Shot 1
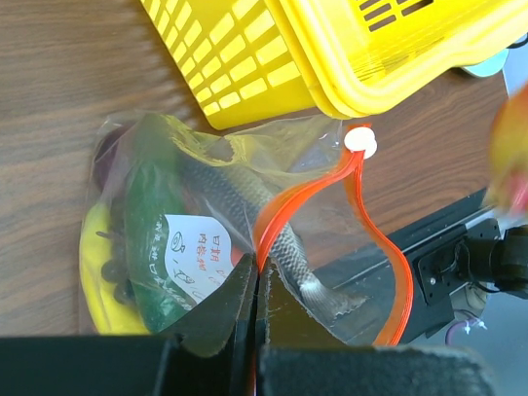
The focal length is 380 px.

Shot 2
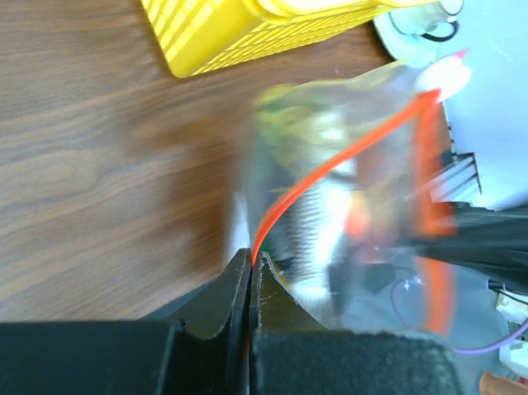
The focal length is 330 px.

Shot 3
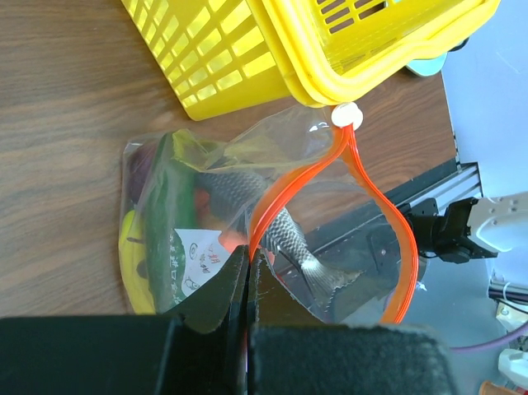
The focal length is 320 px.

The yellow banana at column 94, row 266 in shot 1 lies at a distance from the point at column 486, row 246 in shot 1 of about 491 mm.
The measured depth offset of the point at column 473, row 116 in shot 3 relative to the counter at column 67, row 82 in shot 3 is 386 mm.
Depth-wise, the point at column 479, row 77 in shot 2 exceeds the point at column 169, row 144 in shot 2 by 269 mm.
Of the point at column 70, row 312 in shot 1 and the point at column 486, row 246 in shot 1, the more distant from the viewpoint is the point at column 486, row 246 in shot 1.
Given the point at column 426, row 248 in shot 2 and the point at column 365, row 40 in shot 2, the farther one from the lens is the point at column 365, row 40 in shot 2.
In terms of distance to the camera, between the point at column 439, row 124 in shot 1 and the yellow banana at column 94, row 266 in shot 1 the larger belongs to the point at column 439, row 124 in shot 1.
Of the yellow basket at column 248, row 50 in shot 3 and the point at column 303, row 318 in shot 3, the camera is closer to the point at column 303, row 318 in shot 3.
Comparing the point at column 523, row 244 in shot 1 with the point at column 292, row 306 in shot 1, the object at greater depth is the point at column 523, row 244 in shot 1.
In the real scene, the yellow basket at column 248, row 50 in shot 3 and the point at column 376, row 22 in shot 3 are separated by 283 mm, point to point.
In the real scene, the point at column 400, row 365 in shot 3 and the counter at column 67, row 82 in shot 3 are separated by 362 mm, point to point.
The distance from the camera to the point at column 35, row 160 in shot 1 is 326 mm.
